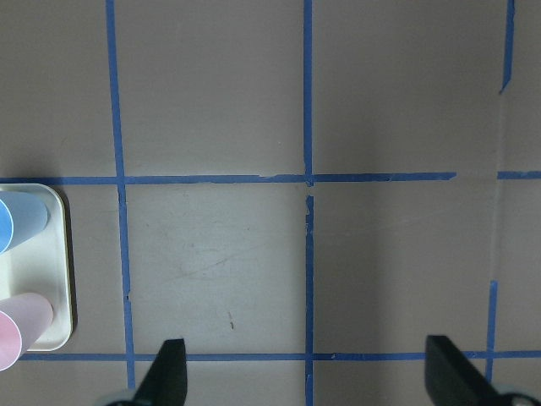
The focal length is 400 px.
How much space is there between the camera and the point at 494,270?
0.518 meters

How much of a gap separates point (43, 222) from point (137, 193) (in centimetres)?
12.1

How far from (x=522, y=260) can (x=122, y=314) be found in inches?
21.06

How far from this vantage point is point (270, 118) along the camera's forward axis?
479 millimetres

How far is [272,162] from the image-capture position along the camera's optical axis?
490 millimetres

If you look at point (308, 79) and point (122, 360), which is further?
point (122, 360)

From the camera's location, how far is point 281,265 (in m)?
0.517

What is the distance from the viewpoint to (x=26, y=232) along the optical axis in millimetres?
454

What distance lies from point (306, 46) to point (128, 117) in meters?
0.229

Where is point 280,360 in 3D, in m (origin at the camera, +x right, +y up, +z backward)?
(0.004, -0.218, -0.544)

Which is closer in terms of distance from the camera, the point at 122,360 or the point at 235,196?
the point at 235,196

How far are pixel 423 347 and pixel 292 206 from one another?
265 millimetres

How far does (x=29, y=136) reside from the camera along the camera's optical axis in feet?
1.588

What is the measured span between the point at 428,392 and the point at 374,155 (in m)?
0.382

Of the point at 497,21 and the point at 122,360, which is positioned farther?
the point at 122,360

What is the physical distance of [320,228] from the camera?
50.6 centimetres

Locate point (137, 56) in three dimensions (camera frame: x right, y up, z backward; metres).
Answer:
(-0.165, 0.172, -0.466)

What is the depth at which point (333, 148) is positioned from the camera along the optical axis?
0.486 metres

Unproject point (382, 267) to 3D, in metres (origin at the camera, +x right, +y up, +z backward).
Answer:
(0.137, -0.086, -0.517)

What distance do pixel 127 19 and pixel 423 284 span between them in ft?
1.616

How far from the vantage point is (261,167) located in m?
0.491
